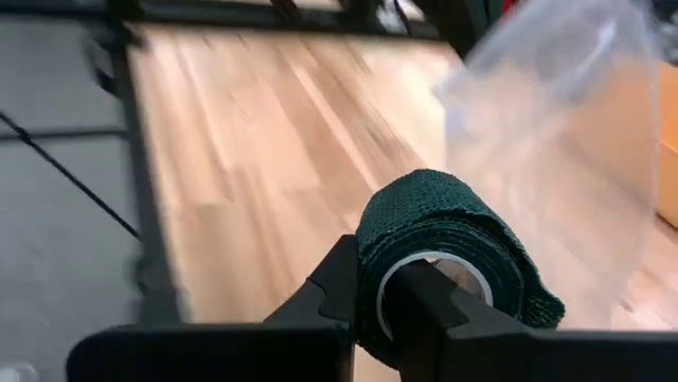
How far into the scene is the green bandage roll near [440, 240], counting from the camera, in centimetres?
around 8.8 centimetres
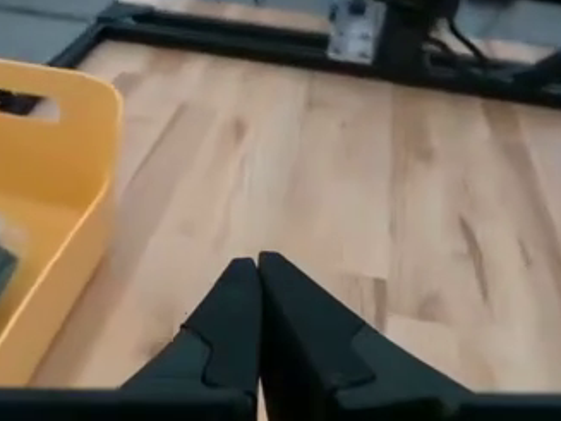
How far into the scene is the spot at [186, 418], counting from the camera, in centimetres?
around 3.4 centimetres
